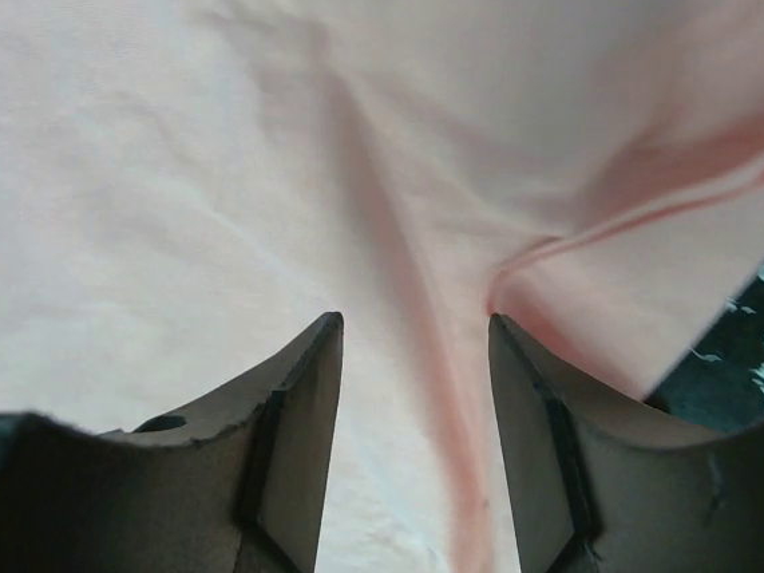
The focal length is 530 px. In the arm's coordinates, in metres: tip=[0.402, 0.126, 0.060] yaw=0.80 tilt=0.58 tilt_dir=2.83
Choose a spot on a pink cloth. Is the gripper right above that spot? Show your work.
Pink cloth: pixel (256, 131)
Spot straight below the gripper: (453, 265)
Gap right in the image ≈ -0.075 m
Gap up in the image ≈ 0.047 m
Image right, in the arm's axes = (cos(yaw), sin(yaw)) = (cos(0.80), sin(0.80)) = (0.697, 0.717)
Image up, in the arm's axes = (-sin(yaw), cos(yaw)) = (-0.717, 0.697)
Move = gap right × image right + gap up × image up = -0.075 × (0.697, 0.717) + 0.047 × (-0.717, 0.697) = (-0.086, -0.021) m
Target = tip + move = (0.402, 0.126) + (-0.086, -0.021) = (0.316, 0.105) m
Length of the move = √((-0.086)² + (-0.021)²) = 0.089 m
Lined up (within 0.02 m)? 0.089 ≥ 0.02, so no
